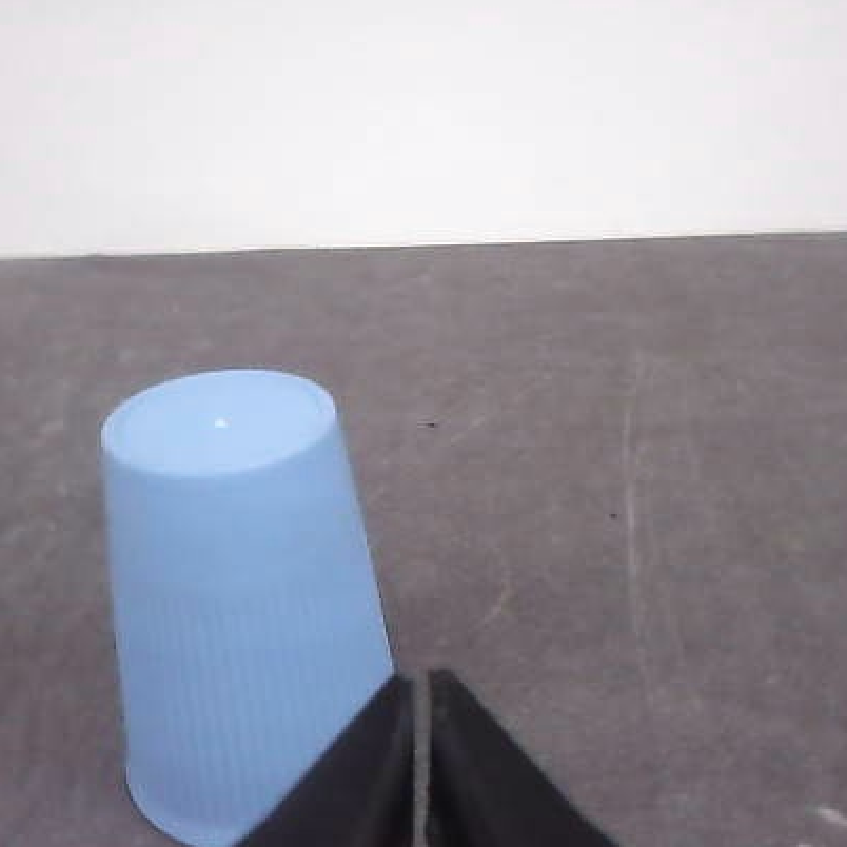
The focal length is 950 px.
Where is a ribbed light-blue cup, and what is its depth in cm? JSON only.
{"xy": [243, 584], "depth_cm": 22.4}
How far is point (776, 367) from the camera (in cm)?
51.4
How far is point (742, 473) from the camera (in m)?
0.418
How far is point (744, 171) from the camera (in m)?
0.699
